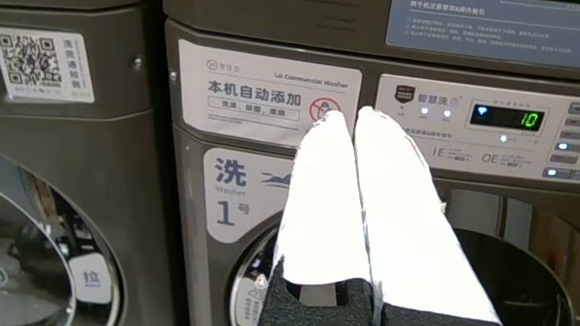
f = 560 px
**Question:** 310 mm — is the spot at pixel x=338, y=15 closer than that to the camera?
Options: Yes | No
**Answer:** No

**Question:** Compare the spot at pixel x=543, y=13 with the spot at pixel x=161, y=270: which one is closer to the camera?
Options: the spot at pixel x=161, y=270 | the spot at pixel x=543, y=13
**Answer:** the spot at pixel x=543, y=13

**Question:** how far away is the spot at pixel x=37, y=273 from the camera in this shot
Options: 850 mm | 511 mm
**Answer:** 850 mm

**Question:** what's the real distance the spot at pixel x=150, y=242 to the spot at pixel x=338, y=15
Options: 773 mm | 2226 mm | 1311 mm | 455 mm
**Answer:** 455 mm

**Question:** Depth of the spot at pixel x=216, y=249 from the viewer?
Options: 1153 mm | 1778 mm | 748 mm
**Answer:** 748 mm

